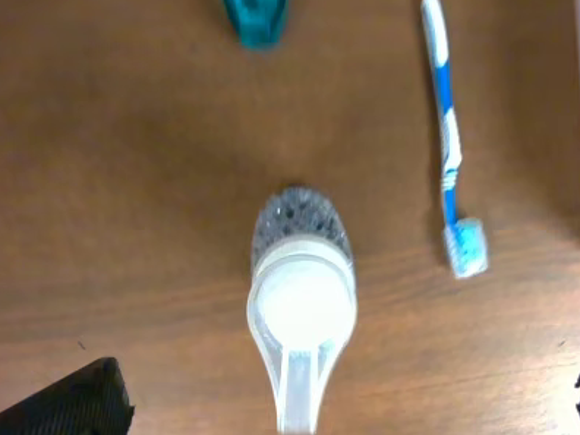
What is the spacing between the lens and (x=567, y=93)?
0.30 metres

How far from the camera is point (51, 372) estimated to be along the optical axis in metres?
0.33

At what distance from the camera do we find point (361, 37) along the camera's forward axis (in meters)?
0.31

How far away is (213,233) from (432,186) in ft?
0.49

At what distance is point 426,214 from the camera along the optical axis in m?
0.31

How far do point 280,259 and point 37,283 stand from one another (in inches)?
8.22

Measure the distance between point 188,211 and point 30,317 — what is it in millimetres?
120

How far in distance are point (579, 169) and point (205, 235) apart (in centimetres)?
25.8

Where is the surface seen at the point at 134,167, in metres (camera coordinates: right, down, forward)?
(-0.099, -0.032, 0.323)

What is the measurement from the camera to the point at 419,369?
0.31 metres

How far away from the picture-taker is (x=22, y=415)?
76mm

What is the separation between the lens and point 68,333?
1.074ft

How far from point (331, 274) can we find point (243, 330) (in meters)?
0.15

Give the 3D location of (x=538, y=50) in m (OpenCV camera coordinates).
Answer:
(0.170, -0.115, 0.304)

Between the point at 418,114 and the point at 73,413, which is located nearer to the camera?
the point at 73,413

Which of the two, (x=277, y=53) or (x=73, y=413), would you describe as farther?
(x=277, y=53)

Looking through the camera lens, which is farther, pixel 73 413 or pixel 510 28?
pixel 510 28

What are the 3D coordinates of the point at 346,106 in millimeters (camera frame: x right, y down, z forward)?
(38, -74, 313)

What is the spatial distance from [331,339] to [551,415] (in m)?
0.22

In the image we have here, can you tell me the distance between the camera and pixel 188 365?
1.061 ft

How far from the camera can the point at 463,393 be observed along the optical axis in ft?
1.03
